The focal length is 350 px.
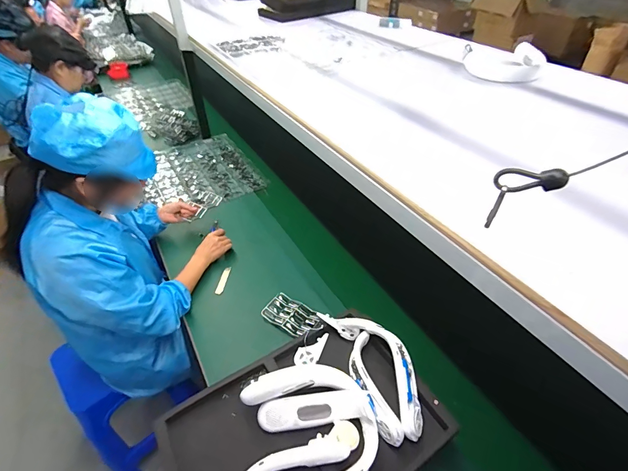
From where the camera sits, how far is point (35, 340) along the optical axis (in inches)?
61.69

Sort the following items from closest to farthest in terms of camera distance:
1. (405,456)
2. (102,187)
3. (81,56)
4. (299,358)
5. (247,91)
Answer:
(405,456)
(299,358)
(102,187)
(247,91)
(81,56)

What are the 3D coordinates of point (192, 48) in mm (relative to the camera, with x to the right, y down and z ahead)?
(-485, -747, 1393)

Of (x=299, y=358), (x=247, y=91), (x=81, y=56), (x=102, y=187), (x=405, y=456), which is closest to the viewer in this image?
(x=405, y=456)

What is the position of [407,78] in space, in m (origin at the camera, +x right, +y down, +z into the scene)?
(0.280, -0.468, 1.037)

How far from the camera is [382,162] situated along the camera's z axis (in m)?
0.963

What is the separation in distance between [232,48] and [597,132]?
43.23 inches

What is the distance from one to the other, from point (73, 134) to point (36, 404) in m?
1.336

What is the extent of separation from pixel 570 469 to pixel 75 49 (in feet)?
6.992

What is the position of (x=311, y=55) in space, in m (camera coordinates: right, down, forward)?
(-0.007, -0.608, 1.173)

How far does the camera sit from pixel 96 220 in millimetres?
852

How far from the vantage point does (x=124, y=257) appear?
2.738 ft

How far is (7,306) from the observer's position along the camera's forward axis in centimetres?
191.6

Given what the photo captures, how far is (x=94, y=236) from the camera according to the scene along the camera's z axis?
2.616 feet

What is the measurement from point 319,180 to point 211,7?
138.1 cm

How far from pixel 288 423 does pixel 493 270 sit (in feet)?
1.343

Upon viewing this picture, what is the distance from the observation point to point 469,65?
1.054 m

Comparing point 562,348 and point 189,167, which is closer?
point 562,348

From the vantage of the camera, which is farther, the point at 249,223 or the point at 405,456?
the point at 249,223

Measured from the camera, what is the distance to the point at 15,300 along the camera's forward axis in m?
1.933

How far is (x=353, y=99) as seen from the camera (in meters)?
1.023

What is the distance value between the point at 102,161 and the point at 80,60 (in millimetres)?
1162
